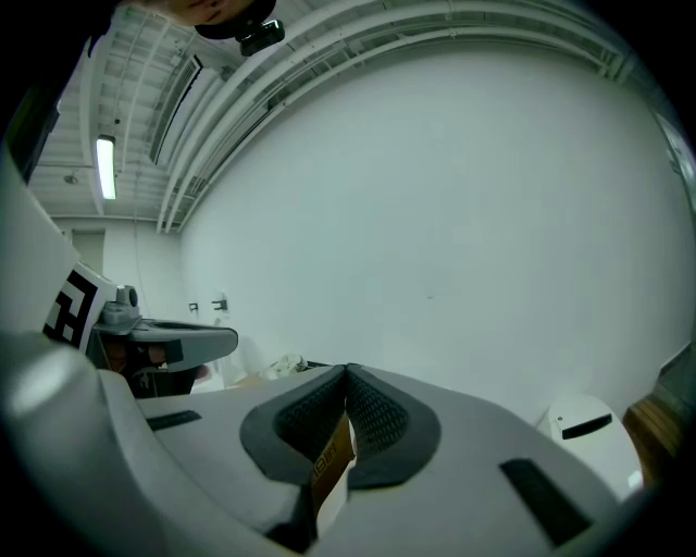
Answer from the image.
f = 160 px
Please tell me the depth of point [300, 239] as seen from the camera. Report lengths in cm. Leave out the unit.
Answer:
91.1
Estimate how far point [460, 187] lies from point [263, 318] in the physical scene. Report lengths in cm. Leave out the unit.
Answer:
136.8
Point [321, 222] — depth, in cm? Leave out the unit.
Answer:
84.6
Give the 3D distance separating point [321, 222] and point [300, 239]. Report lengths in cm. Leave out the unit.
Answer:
16.4
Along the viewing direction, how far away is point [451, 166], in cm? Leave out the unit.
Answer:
55.4
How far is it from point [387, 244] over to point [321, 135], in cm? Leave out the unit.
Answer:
84.5
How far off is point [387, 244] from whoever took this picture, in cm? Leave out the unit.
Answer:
69.5
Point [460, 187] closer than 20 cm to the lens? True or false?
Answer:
false
